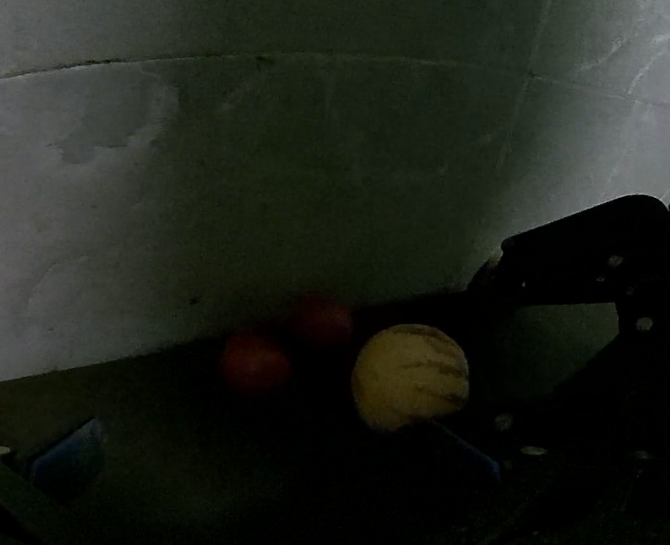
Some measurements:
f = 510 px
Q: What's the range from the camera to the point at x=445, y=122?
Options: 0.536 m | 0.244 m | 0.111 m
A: 0.244 m
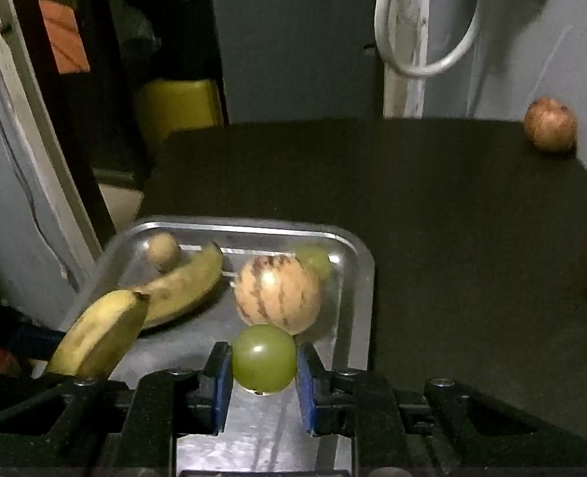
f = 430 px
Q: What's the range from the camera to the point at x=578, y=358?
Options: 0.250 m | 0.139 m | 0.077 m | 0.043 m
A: 0.250 m
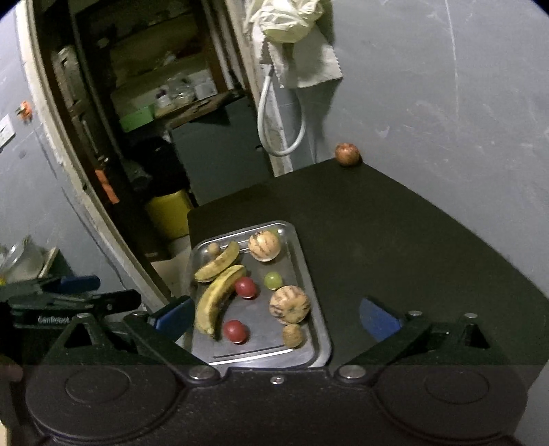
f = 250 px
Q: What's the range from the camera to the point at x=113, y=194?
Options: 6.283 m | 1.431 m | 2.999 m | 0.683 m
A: 1.431 m
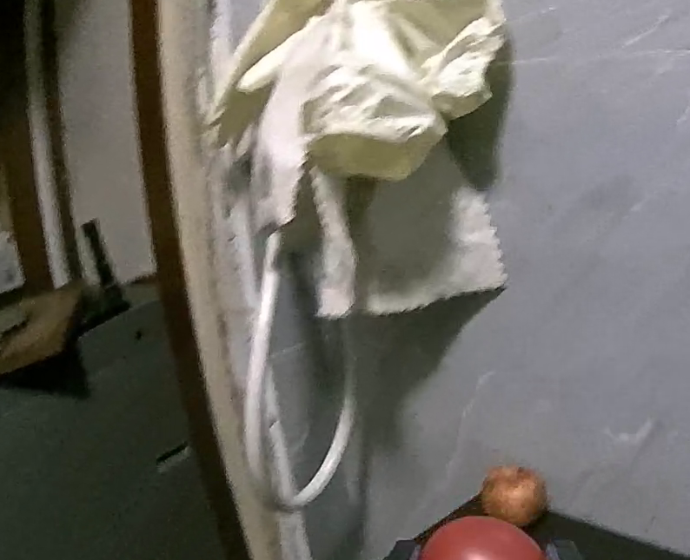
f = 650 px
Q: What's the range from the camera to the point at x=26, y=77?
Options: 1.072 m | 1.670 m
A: 1.670 m
